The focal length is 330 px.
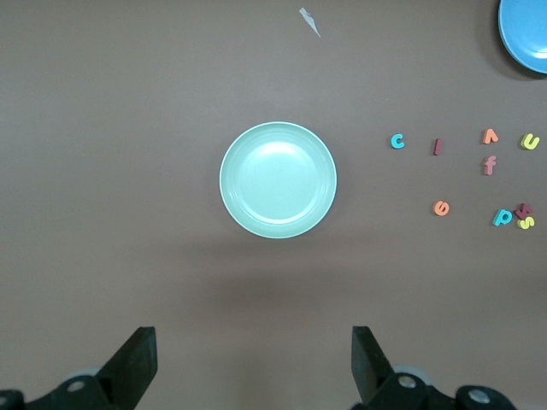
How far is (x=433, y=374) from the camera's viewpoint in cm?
63.8

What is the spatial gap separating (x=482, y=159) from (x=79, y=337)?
0.810m

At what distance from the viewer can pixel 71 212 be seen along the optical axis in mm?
587

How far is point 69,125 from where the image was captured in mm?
566

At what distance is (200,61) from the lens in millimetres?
554

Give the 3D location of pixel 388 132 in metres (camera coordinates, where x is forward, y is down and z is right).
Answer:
(0.574, -0.132, 0.195)

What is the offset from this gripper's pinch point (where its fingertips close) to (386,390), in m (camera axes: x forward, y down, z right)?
(-0.062, -0.006, 0.045)

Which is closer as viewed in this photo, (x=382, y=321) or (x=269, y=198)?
(x=269, y=198)

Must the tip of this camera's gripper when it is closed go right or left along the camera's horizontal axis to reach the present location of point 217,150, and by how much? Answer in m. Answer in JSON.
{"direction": "left", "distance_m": 0.091}

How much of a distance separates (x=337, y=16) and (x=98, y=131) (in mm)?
449

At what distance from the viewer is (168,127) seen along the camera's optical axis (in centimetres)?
56.9

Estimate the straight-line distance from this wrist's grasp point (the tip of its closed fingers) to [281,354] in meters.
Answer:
0.512

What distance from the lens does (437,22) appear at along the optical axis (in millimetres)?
549

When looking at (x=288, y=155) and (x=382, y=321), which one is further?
(x=382, y=321)

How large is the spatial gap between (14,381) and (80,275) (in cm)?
25.3

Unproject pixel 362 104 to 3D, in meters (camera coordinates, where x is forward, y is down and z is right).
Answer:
(0.567, -0.179, 0.149)

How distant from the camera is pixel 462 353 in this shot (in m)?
0.633

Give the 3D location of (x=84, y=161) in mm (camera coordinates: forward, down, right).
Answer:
(575, -82, -336)

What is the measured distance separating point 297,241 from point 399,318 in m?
0.246

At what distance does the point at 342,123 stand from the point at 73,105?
0.463 metres

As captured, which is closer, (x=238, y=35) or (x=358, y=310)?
(x=238, y=35)

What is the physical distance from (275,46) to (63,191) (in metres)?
0.448

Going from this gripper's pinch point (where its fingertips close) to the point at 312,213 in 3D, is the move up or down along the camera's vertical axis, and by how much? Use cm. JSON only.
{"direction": "up", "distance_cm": 5.3}

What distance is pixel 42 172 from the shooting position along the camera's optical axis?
577mm

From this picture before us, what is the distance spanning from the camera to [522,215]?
0.591 metres
